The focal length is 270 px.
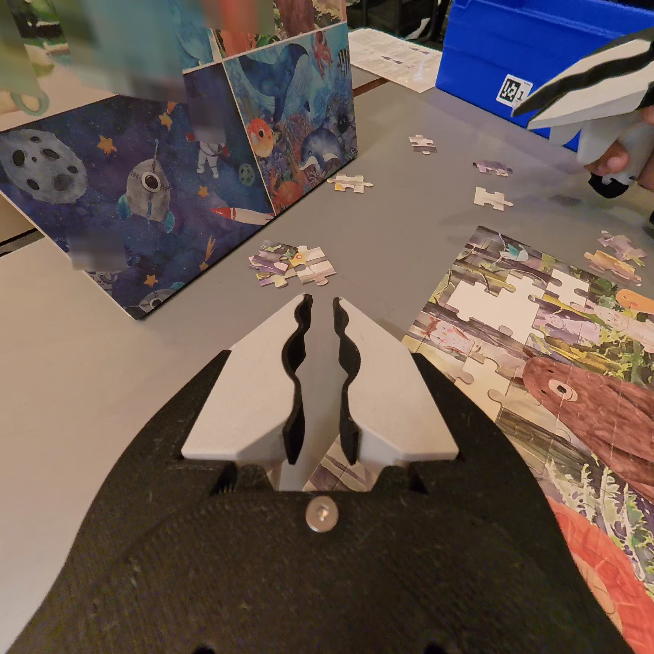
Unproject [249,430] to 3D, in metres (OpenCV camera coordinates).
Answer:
(-0.019, 0.026, 0.069)

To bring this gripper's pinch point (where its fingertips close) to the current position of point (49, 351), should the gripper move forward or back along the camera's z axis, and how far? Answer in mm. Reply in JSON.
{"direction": "forward", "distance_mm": 29}

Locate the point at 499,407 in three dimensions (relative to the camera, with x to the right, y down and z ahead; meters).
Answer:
(0.112, 0.052, 0.179)

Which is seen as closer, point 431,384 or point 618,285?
point 431,384

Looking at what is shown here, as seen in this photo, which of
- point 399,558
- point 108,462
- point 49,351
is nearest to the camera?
point 399,558

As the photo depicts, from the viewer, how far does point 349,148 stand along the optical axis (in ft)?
1.036

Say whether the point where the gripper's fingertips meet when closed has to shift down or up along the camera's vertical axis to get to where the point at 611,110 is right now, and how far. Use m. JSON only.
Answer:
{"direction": "up", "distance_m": 0.139}

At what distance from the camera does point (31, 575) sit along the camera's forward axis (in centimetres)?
12.5

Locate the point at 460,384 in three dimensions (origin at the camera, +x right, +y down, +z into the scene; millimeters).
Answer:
(90, 39, 186)

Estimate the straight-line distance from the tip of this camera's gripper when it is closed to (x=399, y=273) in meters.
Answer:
0.110

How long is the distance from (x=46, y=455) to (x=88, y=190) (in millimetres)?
147

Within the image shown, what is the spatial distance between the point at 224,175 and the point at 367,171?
0.589 feet

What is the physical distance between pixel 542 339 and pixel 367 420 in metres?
0.206

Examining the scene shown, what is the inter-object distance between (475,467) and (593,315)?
0.247 meters

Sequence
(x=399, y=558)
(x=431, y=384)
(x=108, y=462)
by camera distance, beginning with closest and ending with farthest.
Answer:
(x=399, y=558) < (x=431, y=384) < (x=108, y=462)

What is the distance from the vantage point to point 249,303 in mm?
212

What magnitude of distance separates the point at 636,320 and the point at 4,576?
1.396 feet

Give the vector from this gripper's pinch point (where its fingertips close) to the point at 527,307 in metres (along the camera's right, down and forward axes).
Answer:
(0.164, -0.002, 0.072)

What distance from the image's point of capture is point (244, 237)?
0.795 ft

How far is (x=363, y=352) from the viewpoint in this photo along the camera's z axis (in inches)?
3.76

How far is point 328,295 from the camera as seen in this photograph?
0.220 metres

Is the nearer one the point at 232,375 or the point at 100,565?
the point at 100,565

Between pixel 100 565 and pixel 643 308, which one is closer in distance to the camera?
pixel 100 565

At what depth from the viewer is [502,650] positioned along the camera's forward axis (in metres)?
0.037

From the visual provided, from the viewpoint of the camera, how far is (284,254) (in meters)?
0.240

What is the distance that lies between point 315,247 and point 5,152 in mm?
183

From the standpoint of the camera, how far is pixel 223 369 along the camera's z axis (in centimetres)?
8.8
